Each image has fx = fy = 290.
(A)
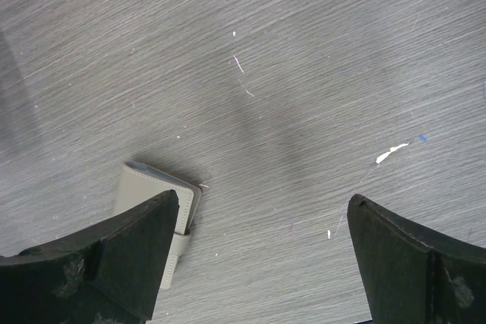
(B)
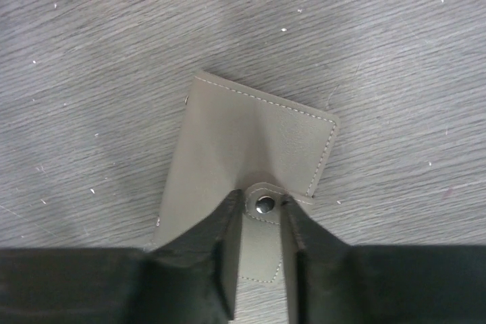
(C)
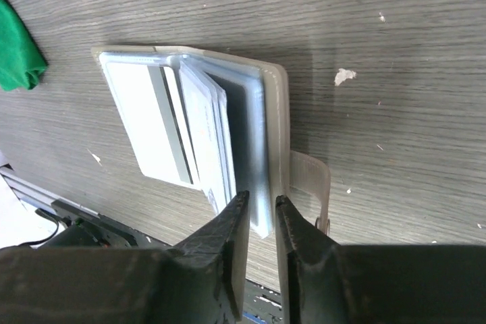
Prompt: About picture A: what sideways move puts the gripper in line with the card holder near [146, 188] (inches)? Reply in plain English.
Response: Roughly 4.0 in to the left for the card holder near [146, 188].

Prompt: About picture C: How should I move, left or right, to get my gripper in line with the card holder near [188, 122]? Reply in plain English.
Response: Left, no doubt.

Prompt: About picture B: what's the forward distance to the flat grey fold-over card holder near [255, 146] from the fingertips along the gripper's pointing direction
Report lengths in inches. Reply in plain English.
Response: Approx. 0.8 in.

